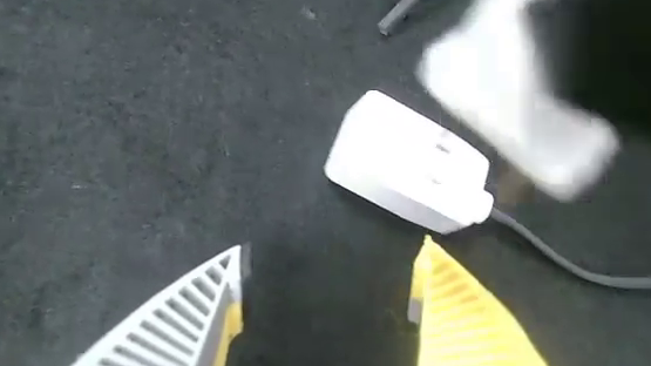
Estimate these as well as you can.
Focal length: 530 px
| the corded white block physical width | 1.3 inches |
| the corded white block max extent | 2.3 inches |
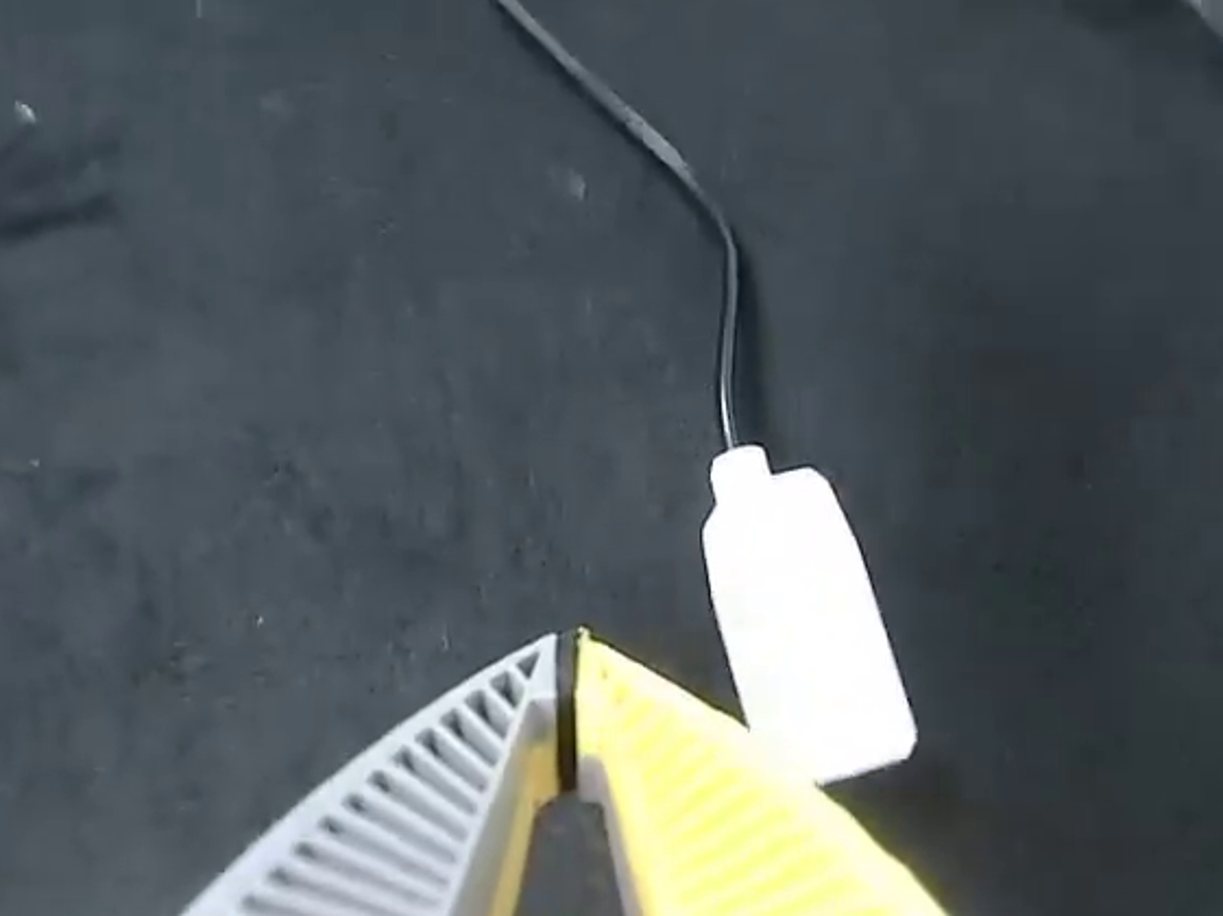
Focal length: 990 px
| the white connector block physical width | 1.0 inches |
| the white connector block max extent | 2.3 inches |
